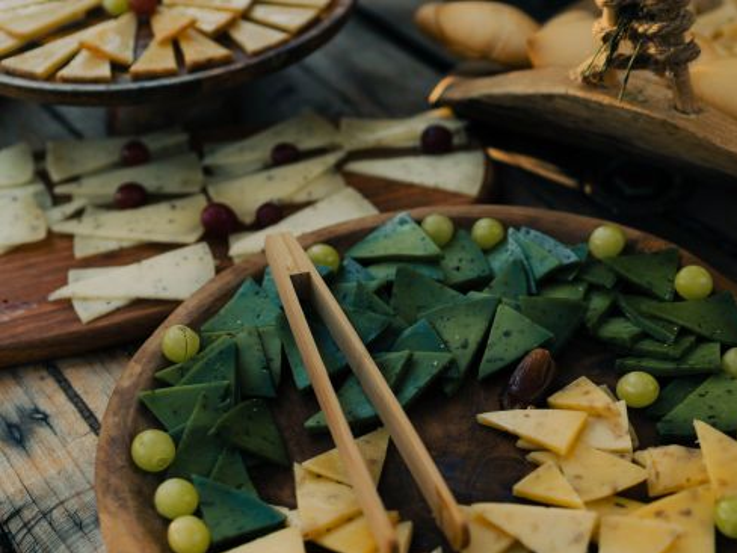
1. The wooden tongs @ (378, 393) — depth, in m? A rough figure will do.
~0.84m
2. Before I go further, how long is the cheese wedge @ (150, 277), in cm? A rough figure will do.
~11cm
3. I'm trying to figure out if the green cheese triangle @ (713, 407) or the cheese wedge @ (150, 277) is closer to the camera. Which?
the green cheese triangle
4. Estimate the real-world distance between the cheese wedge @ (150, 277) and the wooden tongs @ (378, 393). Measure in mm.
~269mm
